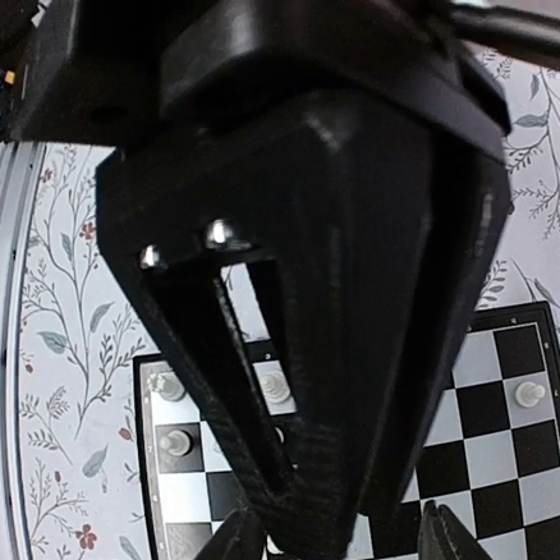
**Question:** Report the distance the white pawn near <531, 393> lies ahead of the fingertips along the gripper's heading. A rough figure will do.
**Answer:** About 14 cm along the axis.

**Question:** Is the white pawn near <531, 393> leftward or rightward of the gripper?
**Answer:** Right, as far as I can tell.

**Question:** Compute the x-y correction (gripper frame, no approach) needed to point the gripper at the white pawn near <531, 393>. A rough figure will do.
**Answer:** The gripper should go 12 cm to the right and 7 cm down.

